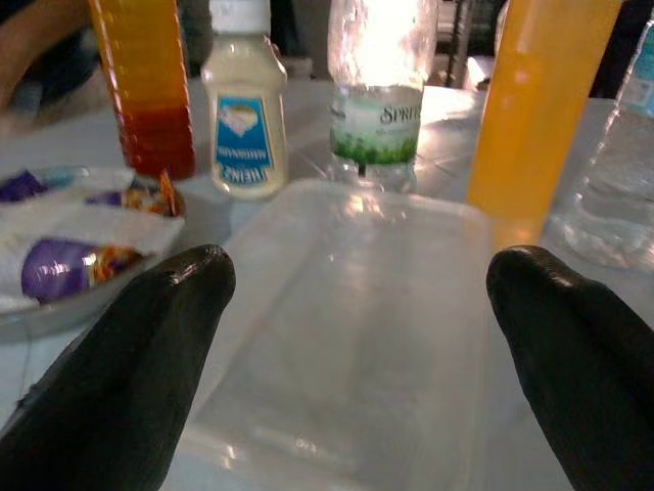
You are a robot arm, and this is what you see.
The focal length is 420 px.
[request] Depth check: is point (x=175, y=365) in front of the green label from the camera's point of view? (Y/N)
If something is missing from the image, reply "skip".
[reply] Y
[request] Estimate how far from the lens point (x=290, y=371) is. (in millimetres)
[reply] around 180 millimeters
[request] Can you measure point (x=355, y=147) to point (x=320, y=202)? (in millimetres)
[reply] around 46 millimeters
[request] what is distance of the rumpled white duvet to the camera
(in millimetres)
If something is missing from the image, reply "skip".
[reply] skip
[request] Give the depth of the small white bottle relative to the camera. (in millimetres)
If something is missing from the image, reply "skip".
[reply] around 298 millimeters
